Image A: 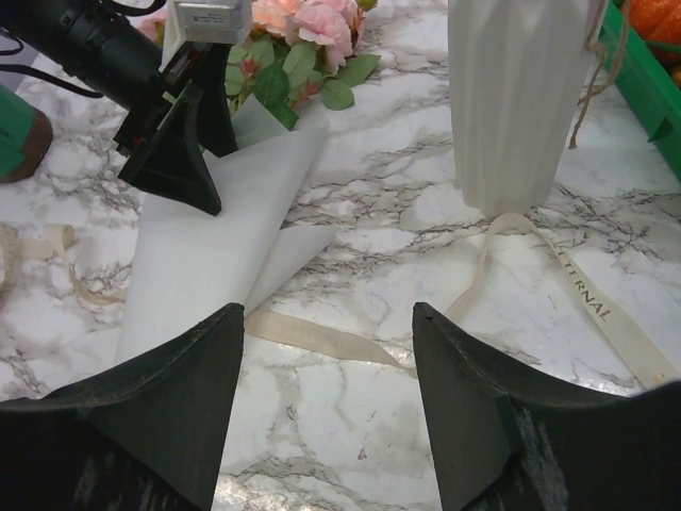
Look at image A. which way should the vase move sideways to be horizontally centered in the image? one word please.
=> left
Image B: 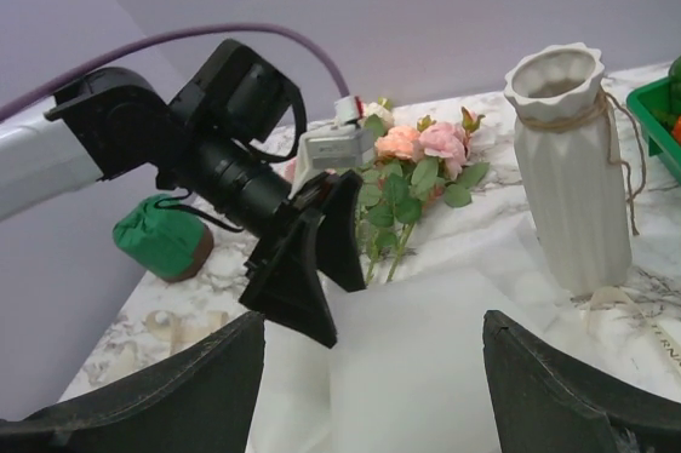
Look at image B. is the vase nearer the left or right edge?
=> right
